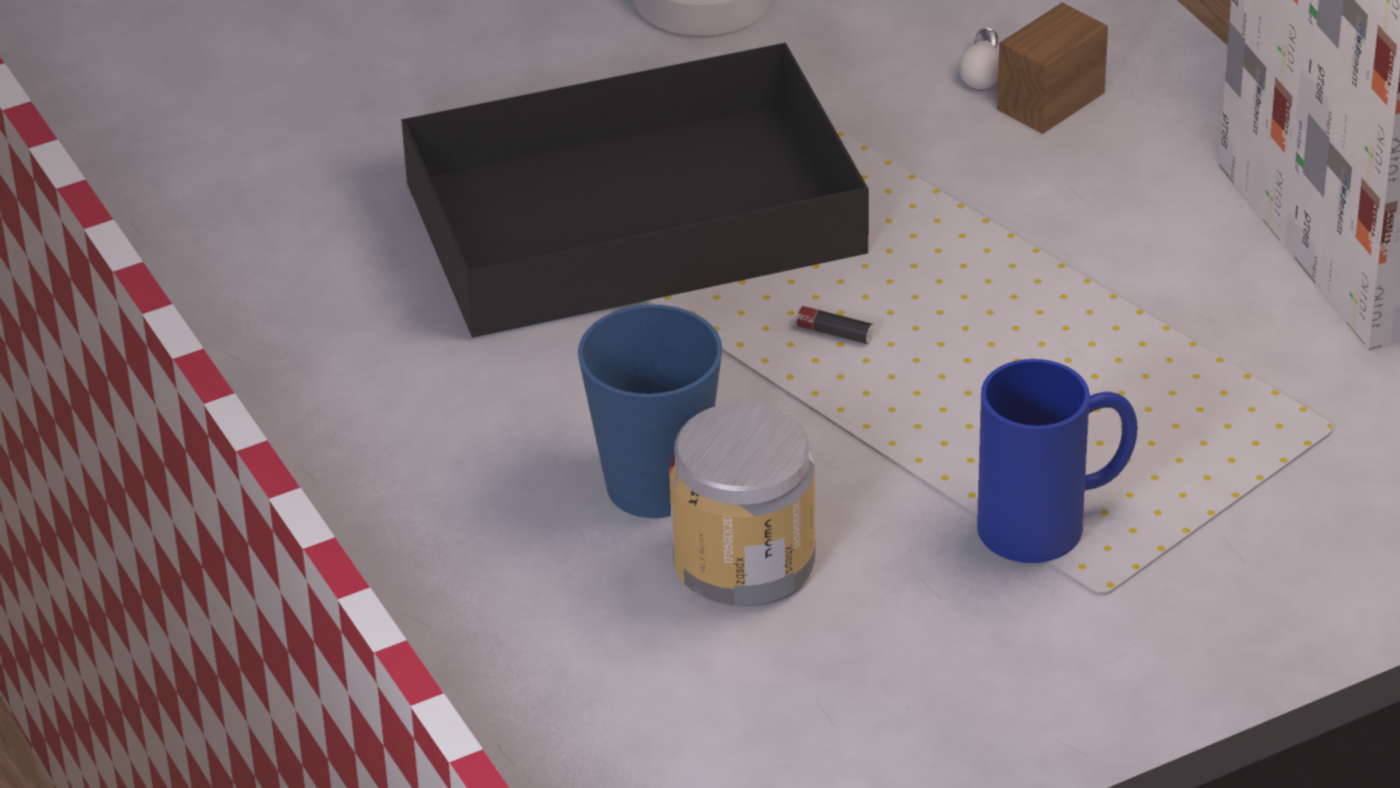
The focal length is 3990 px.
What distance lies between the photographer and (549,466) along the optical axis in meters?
2.55

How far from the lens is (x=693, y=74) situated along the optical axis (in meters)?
2.79

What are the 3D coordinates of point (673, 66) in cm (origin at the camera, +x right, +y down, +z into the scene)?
(-1.8, -22.8, 277.8)

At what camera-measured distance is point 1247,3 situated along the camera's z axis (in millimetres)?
2657

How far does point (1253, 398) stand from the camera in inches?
101.49

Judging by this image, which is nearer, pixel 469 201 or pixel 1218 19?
pixel 469 201

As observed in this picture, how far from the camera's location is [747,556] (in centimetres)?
241.0

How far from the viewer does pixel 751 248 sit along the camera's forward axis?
266.8 centimetres

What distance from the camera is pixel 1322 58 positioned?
2.57 m

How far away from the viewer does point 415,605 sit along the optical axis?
8.045 ft

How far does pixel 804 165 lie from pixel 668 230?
0.17 meters

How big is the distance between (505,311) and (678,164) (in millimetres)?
209

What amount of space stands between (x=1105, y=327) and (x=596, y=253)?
34.0cm

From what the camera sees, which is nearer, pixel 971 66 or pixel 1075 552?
pixel 1075 552

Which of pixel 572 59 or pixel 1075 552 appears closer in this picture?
pixel 1075 552

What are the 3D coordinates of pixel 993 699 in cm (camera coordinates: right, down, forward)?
(17.5, 18.2, 237.8)

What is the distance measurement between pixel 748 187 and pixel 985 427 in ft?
1.31
